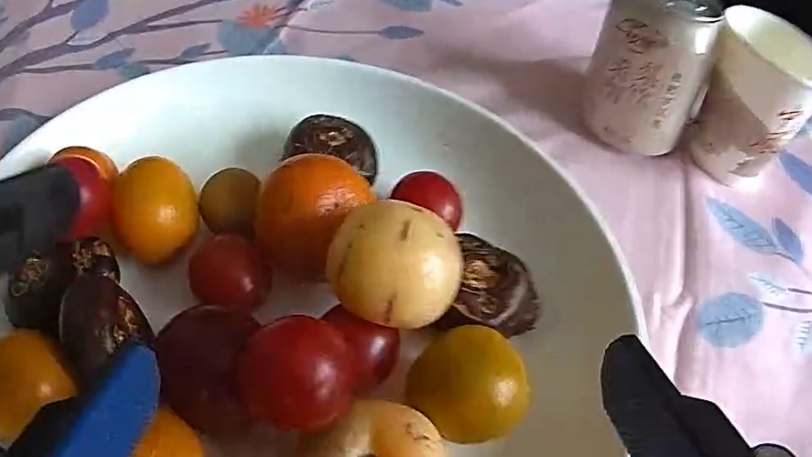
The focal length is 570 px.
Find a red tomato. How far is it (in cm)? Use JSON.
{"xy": [228, 266], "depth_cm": 17.9}
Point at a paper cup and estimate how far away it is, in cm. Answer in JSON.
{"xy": [772, 75], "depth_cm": 22.0}
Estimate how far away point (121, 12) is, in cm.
35.3
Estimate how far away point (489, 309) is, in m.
0.183
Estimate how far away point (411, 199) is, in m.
0.210
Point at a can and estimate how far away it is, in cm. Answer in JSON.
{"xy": [655, 47], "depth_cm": 24.3}
